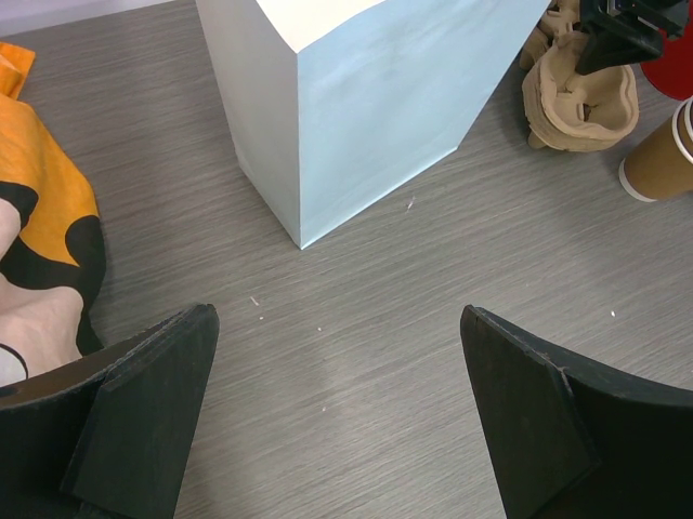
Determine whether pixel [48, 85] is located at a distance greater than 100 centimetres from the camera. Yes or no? no
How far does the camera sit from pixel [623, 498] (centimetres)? 6.8 centimetres
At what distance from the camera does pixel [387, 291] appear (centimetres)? 42.1 centimetres
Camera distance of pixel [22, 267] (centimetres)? 27.5 centimetres
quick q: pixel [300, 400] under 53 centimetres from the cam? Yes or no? yes
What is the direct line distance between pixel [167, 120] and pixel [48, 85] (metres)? 0.131 metres
